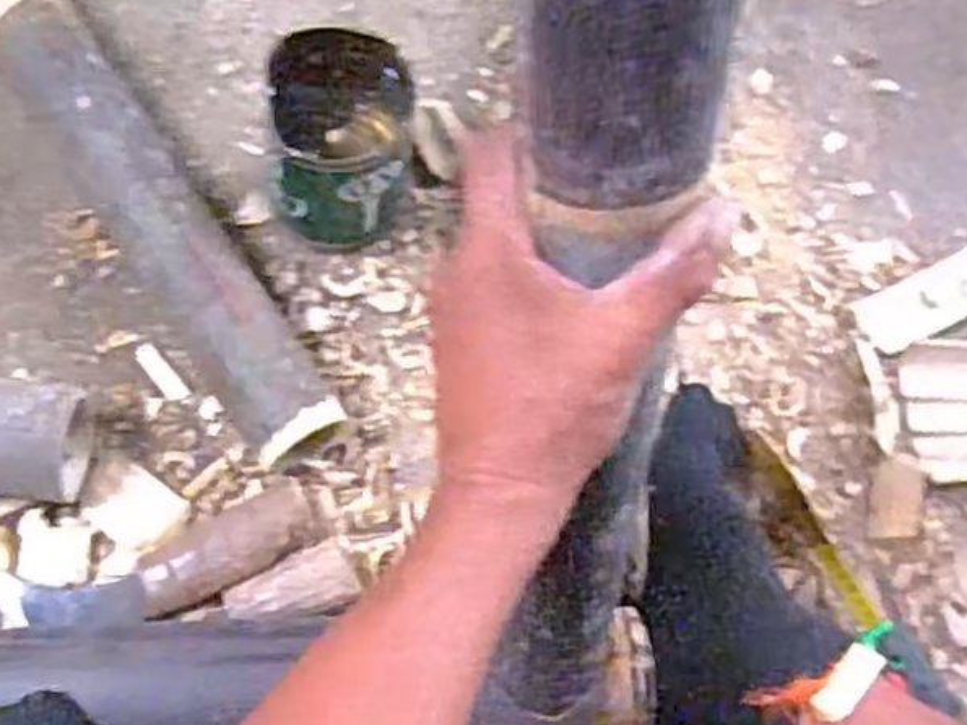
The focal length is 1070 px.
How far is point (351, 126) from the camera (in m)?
0.666
